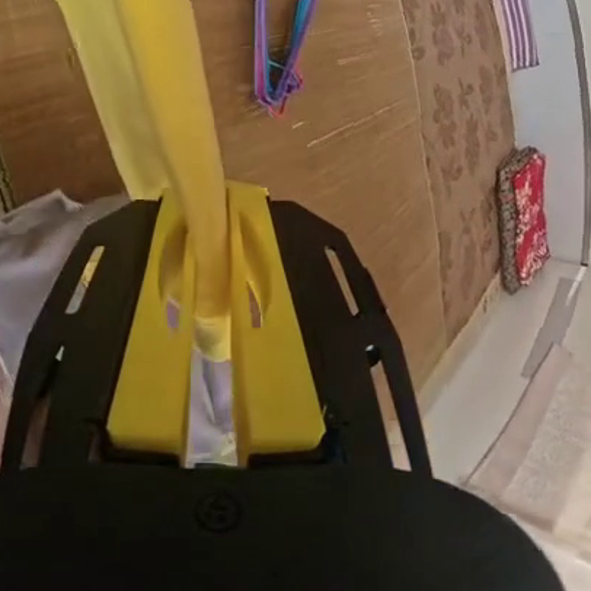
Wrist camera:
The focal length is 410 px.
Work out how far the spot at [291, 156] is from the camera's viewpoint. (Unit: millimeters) 669 millimeters
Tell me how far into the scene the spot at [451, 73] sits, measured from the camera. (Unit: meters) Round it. 1.08 meters
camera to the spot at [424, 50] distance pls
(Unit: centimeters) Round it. 94 centimeters
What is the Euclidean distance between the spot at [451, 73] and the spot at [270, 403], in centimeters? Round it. 131 centimeters
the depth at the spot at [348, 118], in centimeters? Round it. 76 centimeters
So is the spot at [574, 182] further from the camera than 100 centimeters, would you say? yes
